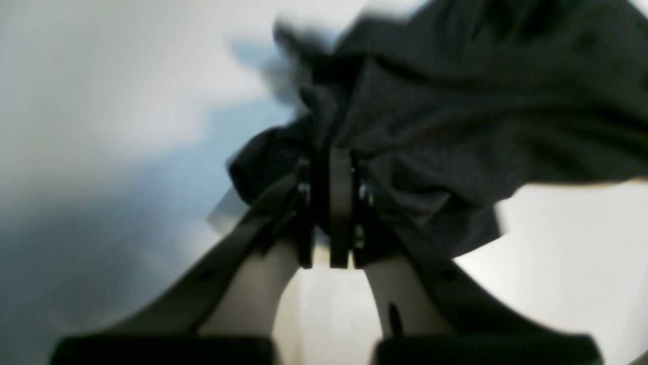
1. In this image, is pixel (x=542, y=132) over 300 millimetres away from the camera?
No.
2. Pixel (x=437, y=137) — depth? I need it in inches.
Roughly 6.0 inches from the viewpoint.
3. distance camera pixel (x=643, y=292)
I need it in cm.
I'd say 18.1 centimetres.
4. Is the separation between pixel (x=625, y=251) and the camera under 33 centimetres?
Yes.
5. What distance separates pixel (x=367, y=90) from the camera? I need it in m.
0.145 metres or so.
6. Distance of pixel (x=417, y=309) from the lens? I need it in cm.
It's roughly 6.3 centimetres from the lens.
